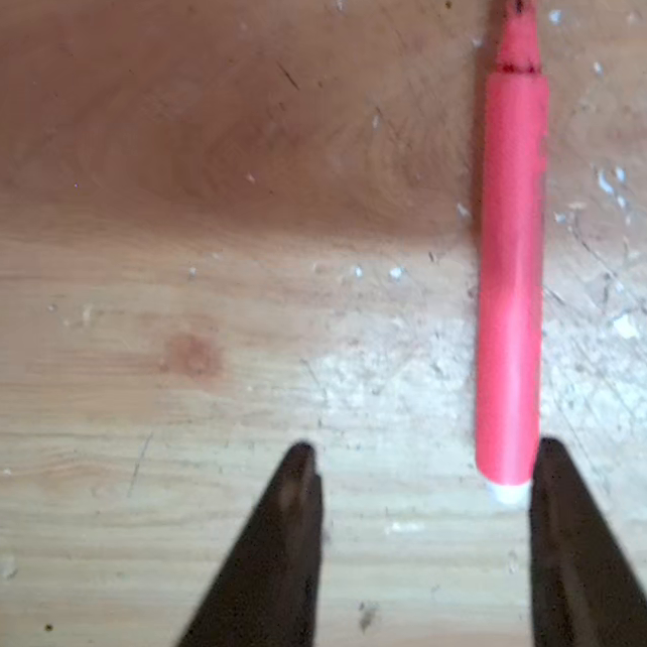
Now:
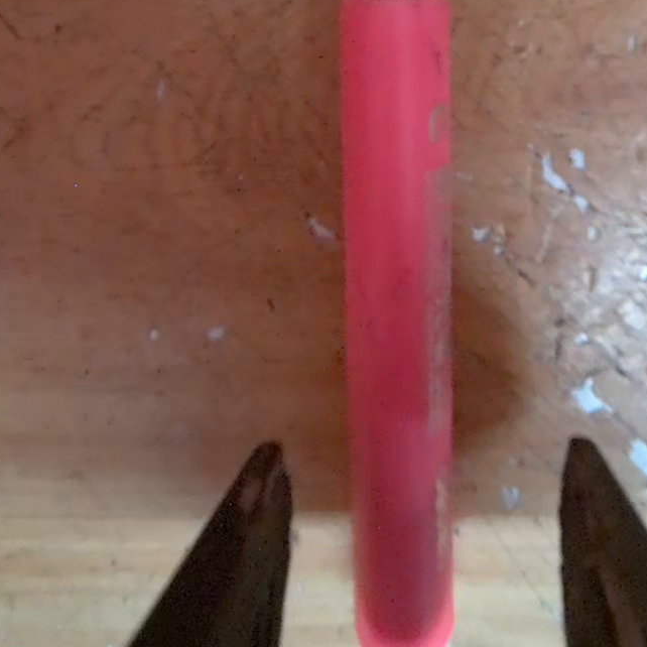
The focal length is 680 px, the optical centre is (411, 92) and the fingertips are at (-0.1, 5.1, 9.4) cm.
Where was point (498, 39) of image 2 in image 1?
[573, 101]
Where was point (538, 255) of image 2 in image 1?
[595, 233]
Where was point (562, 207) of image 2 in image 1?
[610, 203]
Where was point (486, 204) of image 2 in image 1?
[563, 199]
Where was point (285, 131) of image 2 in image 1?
[446, 150]
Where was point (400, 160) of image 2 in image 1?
[518, 172]
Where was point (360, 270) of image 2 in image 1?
[494, 229]
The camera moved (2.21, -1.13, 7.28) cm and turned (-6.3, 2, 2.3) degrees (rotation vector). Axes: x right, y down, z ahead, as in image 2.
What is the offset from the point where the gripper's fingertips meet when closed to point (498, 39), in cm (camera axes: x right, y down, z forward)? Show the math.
In image 1: (573, 101)
Lens distortion: small
With the camera's turn undone = (573, 101) rotated by (6.3, -2, -2.3) degrees = (548, 20)
Parallax in x = 548 - 498 = 50 px
Pixels from centre = 548 - 411 = 137 px
Depth = (focal length * move right - pixels from centre * move ahead) / parallax = (680 * 2.21 - 137 * 7.28) / 50 = (1502.8 - 997.36) / 50 = 505.44 / 50 = 10.1 cm
Right of the camera = (x - centre x) * depth / focal length = (498 - 411) * 10.1 / 680 = 1.3 cm
Down from the camera = (y - centre y) * depth / focal length = (39 - 92) * 10.1 / 680 = -0.8 cm
From the fingertips = (right, down, depth) - fingertips = (1.3, -0.8, 10.1) - (-0.1, 5.1, 9.4) = (1.4, -5.9, 0.7) cm
Is that point where the fingertips would close? no
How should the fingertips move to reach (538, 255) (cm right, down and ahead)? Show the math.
In image 1: (595, 233)
Lens distortion: small
With the camera's turn undone = (595, 233) rotated by (6.3, -2, -2.3) degrees = (571, 149)
Parallax in y = 149 - 255 = -106 px
Pixels from centre = 149 - 92 = 57 px
Depth = (focal length * move down - pixels from centre * move ahead) / parallax = (680 * (-1.13) - 57 * 7.28) / (-106) = (-768.4 - 414.96) / (-106) = -1183.36 / (-106) = 11.2 cm
Right of the camera ≈ 2.1 cm
Down from the camera ≈ 2.5 cm
From the fingertips = (right, down, depth) - fingertips = (2.1, 2.5, 11.2) - (-0.1, 5.1, 9.4) = (2.2, -2.6, 1.8) cm
Is that point where the fingertips would close? no
